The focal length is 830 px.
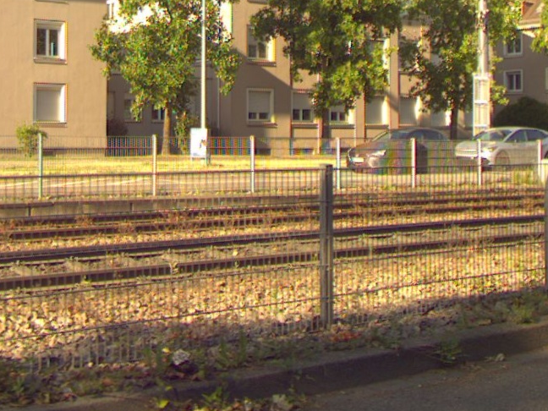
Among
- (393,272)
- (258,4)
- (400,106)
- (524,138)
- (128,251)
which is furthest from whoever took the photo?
(400,106)

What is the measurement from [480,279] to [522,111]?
185ft

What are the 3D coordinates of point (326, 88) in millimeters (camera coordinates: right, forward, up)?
(2691, 46021, 6074)

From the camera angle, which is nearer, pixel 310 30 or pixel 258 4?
pixel 310 30

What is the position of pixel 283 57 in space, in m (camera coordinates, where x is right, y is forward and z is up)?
(0.56, 52.04, 8.75)

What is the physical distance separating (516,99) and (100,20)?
33.9 meters

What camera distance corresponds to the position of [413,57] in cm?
5344

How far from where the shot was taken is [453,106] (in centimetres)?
6323

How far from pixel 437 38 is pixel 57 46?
24.2 m

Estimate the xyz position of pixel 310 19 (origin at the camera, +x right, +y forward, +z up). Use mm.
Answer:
(1848, 43250, 9171)

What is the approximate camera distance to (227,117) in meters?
49.5

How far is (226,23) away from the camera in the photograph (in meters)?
48.8

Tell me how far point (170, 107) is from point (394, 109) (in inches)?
692

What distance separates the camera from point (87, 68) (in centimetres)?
4112

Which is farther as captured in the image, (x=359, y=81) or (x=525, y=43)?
(x=525, y=43)

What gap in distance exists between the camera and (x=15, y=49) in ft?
126

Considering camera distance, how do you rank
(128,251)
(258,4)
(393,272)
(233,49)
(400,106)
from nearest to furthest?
(393,272) → (128,251) → (233,49) → (258,4) → (400,106)

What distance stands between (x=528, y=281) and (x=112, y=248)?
446 cm

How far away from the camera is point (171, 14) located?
37322mm

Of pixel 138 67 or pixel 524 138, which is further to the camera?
pixel 138 67

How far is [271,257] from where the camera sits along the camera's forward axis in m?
9.19

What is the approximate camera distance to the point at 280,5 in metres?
45.8

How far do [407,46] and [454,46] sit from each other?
9.69 feet
